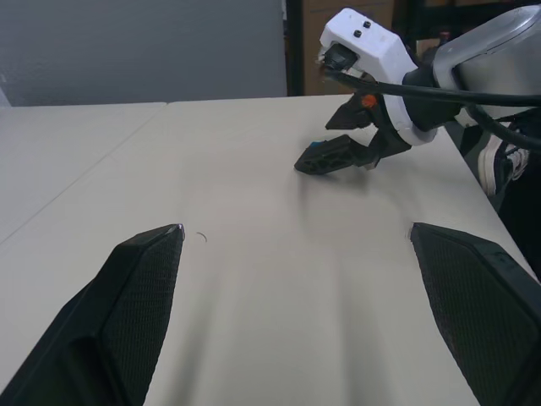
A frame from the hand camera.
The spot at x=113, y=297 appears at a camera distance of 63 millimeters.
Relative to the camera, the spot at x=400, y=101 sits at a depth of 247 millimeters.
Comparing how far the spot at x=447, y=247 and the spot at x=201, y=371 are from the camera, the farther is the spot at x=201, y=371.
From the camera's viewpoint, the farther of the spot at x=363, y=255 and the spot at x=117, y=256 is the spot at x=363, y=255.
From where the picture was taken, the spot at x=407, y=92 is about 213 millimeters away.
